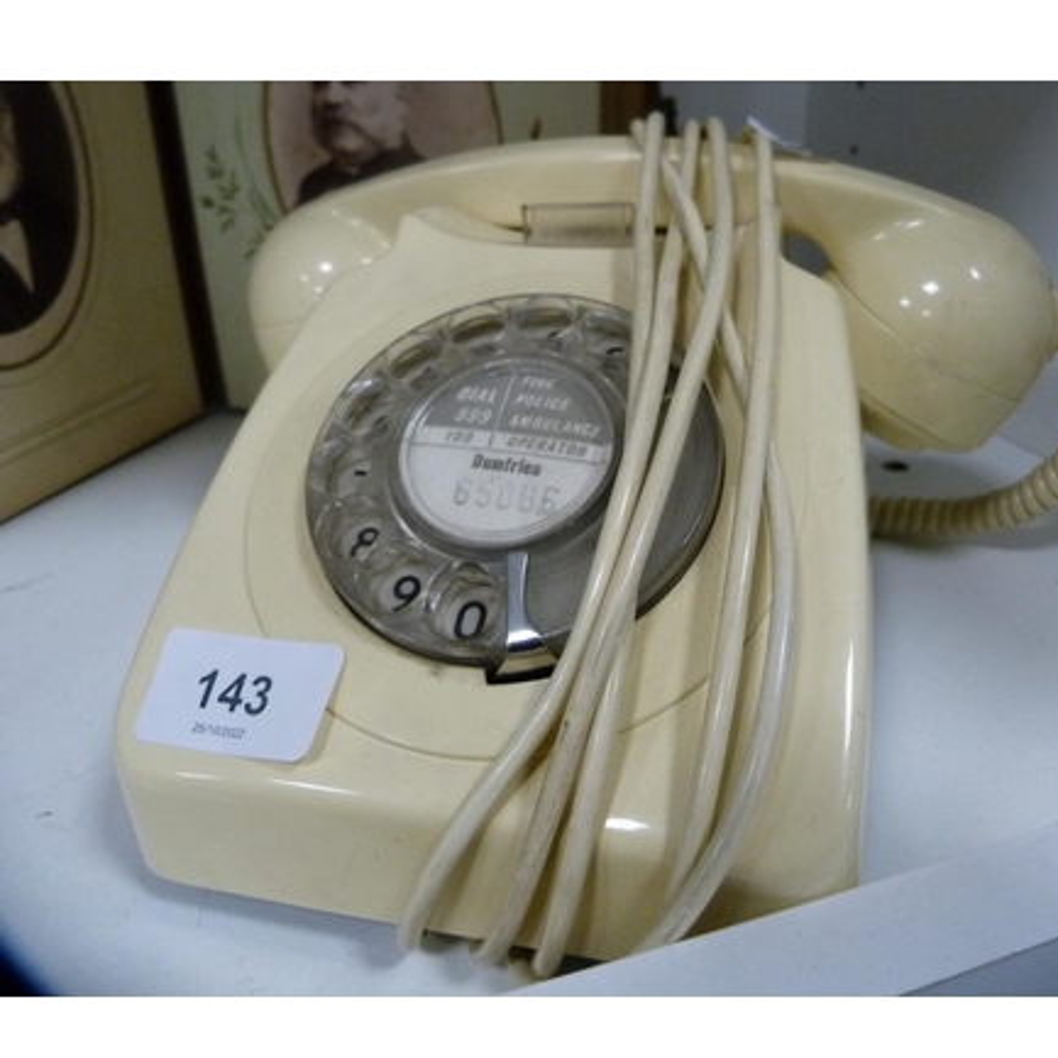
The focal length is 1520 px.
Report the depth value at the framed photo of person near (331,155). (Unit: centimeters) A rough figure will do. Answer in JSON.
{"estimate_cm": 52}
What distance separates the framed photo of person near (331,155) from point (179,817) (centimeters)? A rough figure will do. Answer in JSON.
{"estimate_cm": 27}
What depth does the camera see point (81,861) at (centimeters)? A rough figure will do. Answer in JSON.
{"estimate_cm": 37}
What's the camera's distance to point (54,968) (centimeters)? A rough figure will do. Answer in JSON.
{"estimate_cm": 35}
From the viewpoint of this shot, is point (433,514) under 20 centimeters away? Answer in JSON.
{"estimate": false}
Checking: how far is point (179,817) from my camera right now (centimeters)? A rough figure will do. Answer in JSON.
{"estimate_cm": 34}
